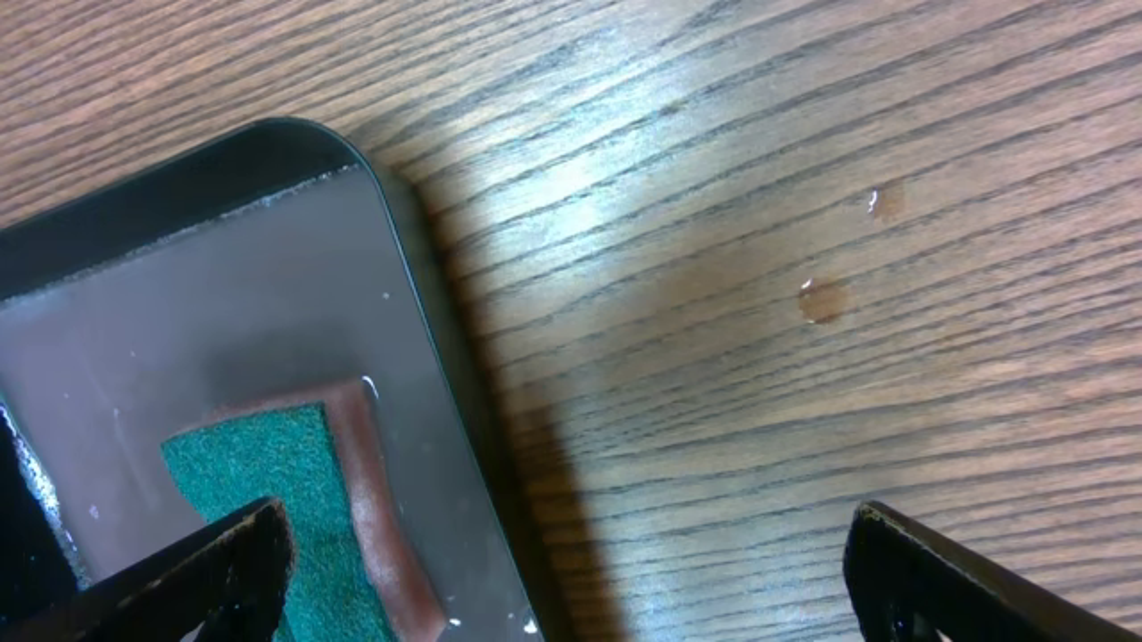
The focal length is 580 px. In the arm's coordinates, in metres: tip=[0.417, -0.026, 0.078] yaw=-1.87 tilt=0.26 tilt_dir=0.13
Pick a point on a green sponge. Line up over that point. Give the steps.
Green sponge: pixel (270, 482)
Spot straight below the gripper: (597, 381)
Gap right in the image ≈ -0.090 m
Gap up in the image ≈ -0.024 m
Image right, in the arm's axes = (cos(yaw), sin(yaw)) = (cos(-1.87), sin(-1.87)) = (-0.295, -0.956)
Image up, in the arm's axes = (-sin(yaw), cos(yaw)) = (0.956, -0.295)
Move = gap right × image right + gap up × image up = -0.090 × (-0.295, -0.956) + (-0.024) × (0.956, -0.295) = (0.004, 0.093) m
New position = tip + move = (0.417, -0.026) + (0.004, 0.093) = (0.421, 0.067) m
Length of the move = √(0.004² + 0.093²) = 0.093 m
Lined up before moving (within 0.02 m)? 0.093 ≥ 0.02, so no
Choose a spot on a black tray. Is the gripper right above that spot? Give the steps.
Black tray: pixel (216, 288)
Spot straight below the gripper: (597, 381)
Gap right in the image ≈ -0.123 m
Gap up in the image ≈ 0.027 m
Image right, in the arm's axes = (cos(yaw), sin(yaw)) = (cos(-1.87), sin(-1.87)) = (-0.295, -0.956)
Image up, in the arm's axes = (-sin(yaw), cos(yaw)) = (0.956, -0.295)
Move = gap right × image right + gap up × image up = -0.123 × (-0.295, -0.956) + 0.027 × (0.956, -0.295) = (0.062, 0.110) m
New position = tip + move = (0.417, -0.026) + (0.062, 0.110) = (0.479, 0.084) m
Length of the move = √(0.062² + 0.110²) = 0.126 m
Lined up (within 0.02 m)? 0.126 ≥ 0.02, so no
